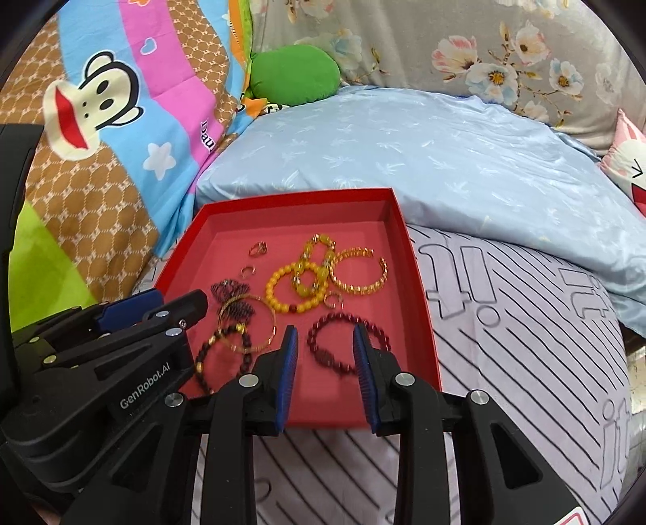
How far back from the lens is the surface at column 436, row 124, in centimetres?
48.4
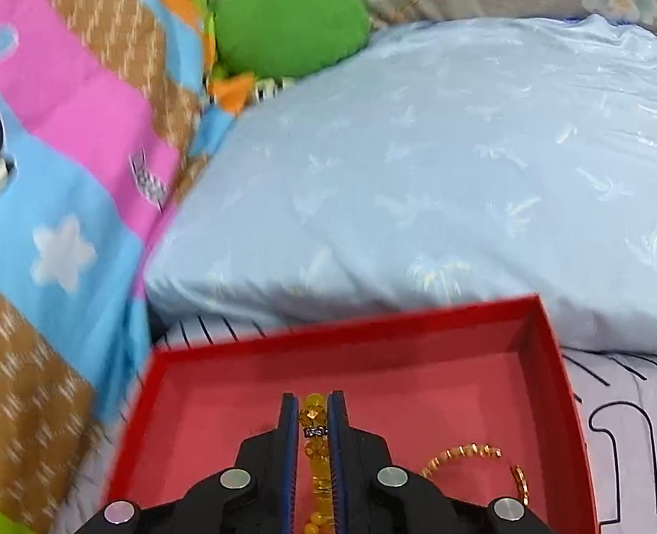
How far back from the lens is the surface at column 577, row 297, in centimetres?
17.8
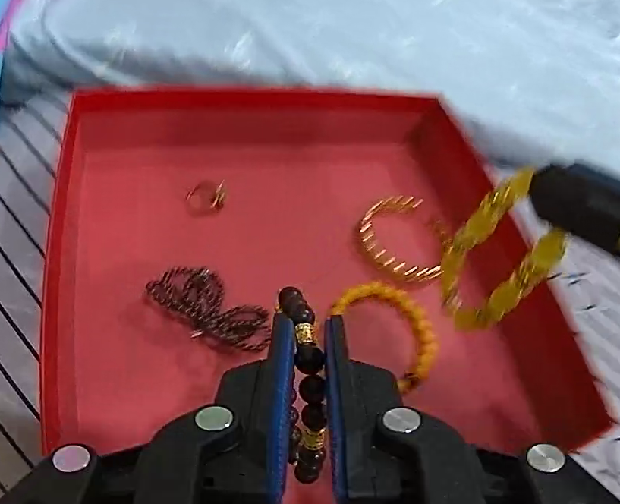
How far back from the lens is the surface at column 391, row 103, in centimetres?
29.8
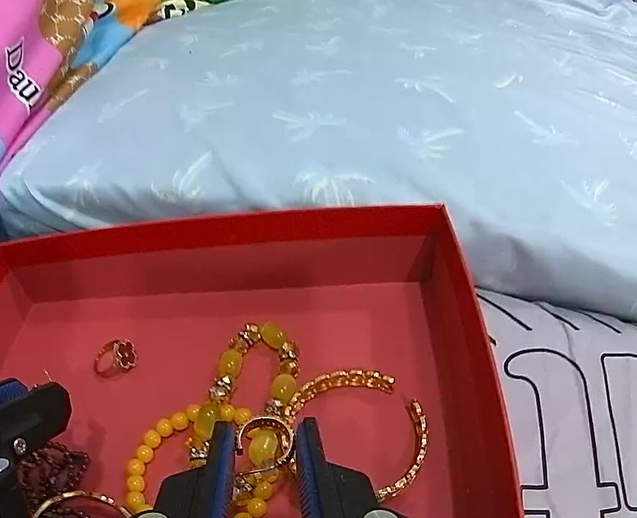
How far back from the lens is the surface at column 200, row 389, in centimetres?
19.2
